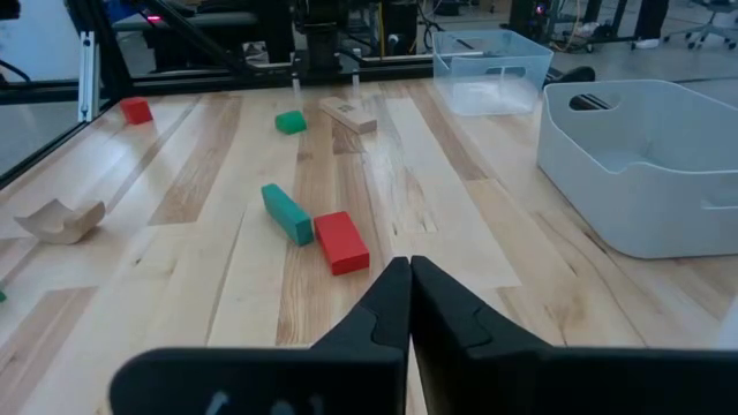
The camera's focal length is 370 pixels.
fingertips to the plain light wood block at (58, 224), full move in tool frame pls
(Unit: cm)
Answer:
The hand-frame displacement from the fingertips to the plain light wood block at (58, 224) is 29 centimeters to the left, 7 centimeters down and 20 centimeters forward.
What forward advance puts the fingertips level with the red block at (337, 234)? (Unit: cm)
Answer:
Depth-wise, along the approach, the red block at (337, 234) lies in front of the fingers by 18 centimeters.
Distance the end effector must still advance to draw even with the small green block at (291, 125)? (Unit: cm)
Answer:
The remaining forward travel before the fingers are even with the small green block at (291, 125) is 42 centimeters.
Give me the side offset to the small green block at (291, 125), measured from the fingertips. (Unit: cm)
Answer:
To line the gripper up with the small green block at (291, 125), it needs to move 12 centimeters to the left.
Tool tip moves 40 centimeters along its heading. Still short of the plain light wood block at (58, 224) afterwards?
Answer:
Nope.
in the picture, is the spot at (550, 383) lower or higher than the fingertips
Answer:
In the picture, the spot at (550, 383) appears lower than the fingertips.
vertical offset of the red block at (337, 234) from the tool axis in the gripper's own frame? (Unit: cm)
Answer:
The up/down move of the end effector in its own frame that lines it up with the red block at (337, 234) is 7 centimeters down.
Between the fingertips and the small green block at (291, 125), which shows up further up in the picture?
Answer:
The small green block at (291, 125) is further up in the picture.
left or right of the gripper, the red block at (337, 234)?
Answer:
To bring the tool in line with the red block at (337, 234), nudge it left.
